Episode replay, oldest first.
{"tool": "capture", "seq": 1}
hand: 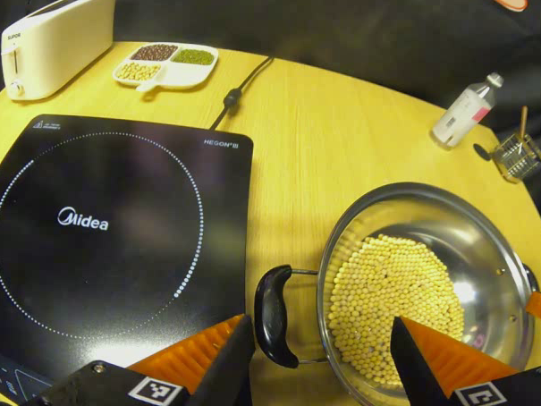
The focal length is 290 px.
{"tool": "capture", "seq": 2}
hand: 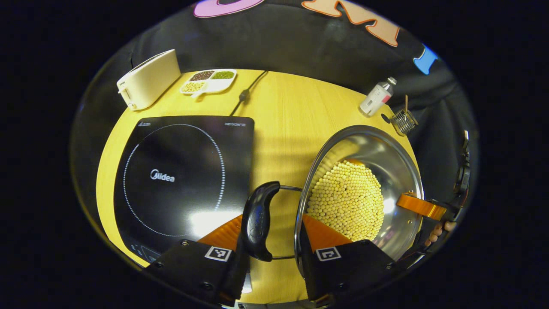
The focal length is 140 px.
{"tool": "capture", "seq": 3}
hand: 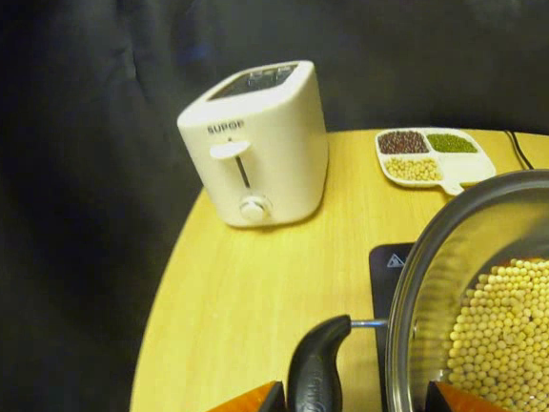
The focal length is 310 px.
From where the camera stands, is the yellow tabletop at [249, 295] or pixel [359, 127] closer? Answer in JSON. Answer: {"value": "yellow tabletop at [249, 295]"}
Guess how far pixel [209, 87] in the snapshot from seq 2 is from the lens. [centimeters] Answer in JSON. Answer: {"value_cm": 29.6}
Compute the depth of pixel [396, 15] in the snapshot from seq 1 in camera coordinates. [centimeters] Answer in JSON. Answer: {"value_cm": 35.7}
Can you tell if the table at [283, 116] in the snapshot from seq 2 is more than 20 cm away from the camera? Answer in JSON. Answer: {"value": true}
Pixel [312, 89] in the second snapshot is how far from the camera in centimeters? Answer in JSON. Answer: {"value_cm": 37.2}
